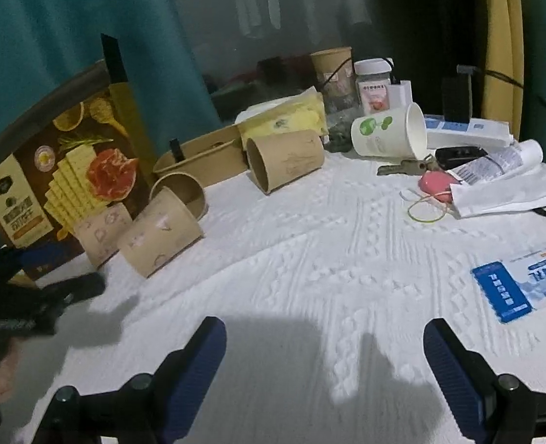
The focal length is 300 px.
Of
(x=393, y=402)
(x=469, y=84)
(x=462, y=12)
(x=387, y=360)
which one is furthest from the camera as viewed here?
(x=462, y=12)

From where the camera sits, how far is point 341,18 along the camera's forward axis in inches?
34.57

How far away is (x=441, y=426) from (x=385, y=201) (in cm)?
22.2

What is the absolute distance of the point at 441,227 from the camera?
9.08 inches

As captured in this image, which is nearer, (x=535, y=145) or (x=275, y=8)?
(x=535, y=145)

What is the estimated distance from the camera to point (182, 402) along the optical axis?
7.3cm

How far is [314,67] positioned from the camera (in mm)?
469

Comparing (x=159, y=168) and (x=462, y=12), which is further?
(x=462, y=12)

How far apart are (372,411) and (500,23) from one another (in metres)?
0.840

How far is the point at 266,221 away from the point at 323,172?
10.9cm

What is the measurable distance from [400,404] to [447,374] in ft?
0.251

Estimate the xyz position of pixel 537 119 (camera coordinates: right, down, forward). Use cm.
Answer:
(70.3, -30.4, 53.6)

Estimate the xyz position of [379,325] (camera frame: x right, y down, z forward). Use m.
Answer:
(0.069, 0.069, 0.179)

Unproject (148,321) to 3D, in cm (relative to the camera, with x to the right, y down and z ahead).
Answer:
(-12.2, 9.1, 25.5)

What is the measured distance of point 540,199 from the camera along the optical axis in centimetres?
19.2

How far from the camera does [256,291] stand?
0.244m

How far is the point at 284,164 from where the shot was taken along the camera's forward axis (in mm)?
349

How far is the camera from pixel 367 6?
88.2 cm

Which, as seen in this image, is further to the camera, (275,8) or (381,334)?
(275,8)

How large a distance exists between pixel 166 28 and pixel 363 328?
0.490m

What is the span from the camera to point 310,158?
36.1 cm

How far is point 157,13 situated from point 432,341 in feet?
1.719

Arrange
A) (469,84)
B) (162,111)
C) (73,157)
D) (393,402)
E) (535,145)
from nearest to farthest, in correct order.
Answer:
(393,402) < (535,145) < (469,84) < (73,157) < (162,111)
